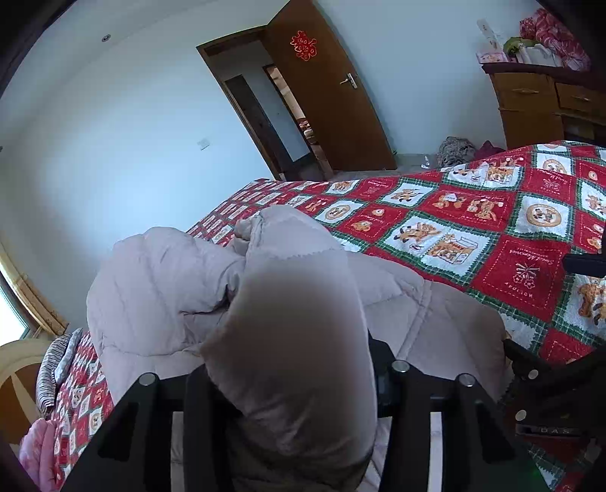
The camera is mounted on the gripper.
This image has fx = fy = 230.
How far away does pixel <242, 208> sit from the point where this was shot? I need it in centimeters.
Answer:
83.0 centimeters.
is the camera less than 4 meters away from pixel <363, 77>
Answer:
Yes.
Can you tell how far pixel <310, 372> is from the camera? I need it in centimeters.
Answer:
6.7 centimeters.
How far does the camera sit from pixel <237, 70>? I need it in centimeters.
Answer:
286.8 centimeters.
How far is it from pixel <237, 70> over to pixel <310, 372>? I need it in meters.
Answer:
4.462 meters.
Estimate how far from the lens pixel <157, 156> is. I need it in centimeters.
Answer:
161.8 centimeters.
